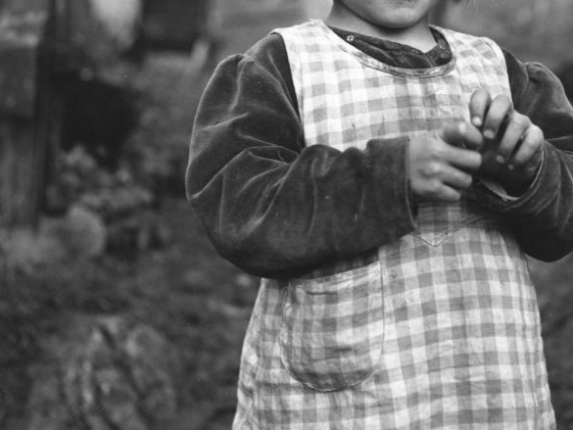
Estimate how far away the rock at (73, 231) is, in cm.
376.7
